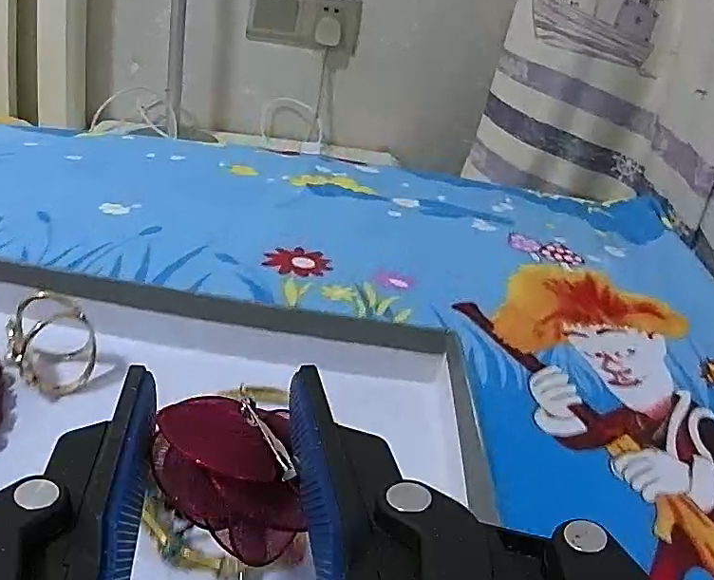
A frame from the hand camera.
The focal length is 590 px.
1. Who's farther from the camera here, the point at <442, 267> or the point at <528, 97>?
The point at <528, 97>
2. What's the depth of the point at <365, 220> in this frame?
About 40.7cm
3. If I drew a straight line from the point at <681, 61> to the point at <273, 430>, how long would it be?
About 60.0cm
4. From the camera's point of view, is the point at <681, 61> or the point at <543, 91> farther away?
The point at <543, 91>
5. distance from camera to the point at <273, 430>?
About 12.6cm
